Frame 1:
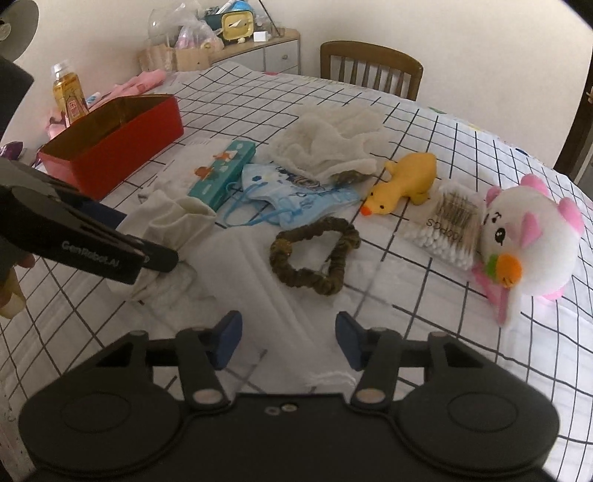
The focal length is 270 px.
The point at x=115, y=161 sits 0.27 m from the camera.
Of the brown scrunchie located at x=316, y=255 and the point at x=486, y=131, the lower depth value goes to the brown scrunchie located at x=316, y=255.
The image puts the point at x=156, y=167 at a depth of 0.31 m.
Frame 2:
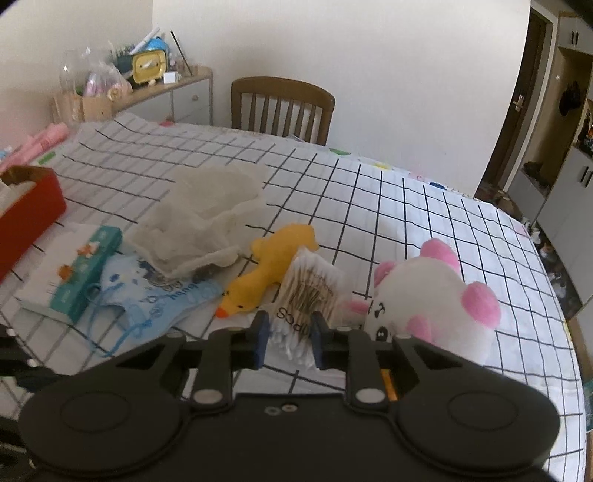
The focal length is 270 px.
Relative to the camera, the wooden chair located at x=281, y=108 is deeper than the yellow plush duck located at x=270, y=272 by 0.79 m.
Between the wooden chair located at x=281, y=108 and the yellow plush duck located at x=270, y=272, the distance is 1.00 m.
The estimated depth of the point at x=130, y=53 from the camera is 0.75 m.
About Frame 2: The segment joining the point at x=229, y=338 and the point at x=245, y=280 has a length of 0.13 m.
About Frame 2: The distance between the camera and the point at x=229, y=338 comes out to 0.09 m.
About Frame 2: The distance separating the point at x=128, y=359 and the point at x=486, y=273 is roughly 0.36 m.
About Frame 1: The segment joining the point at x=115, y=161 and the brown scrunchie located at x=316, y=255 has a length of 0.26 m.
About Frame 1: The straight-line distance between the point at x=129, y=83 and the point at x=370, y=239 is 0.84 m.
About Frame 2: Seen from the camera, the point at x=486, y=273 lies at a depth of 0.28 m.
